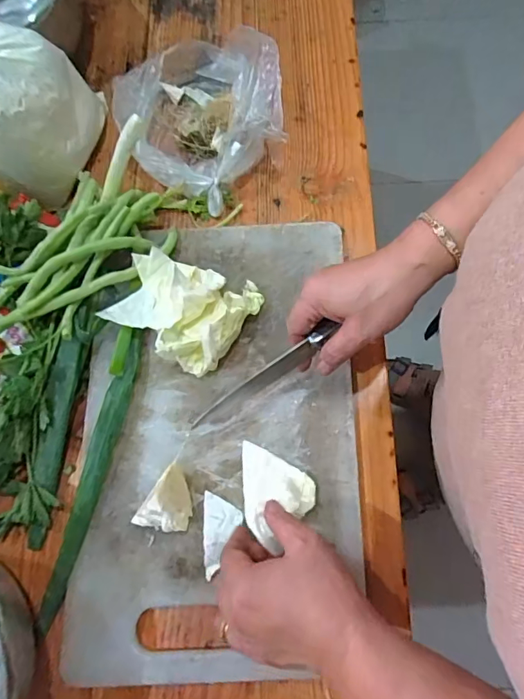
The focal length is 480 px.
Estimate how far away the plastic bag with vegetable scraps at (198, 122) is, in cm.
50.2
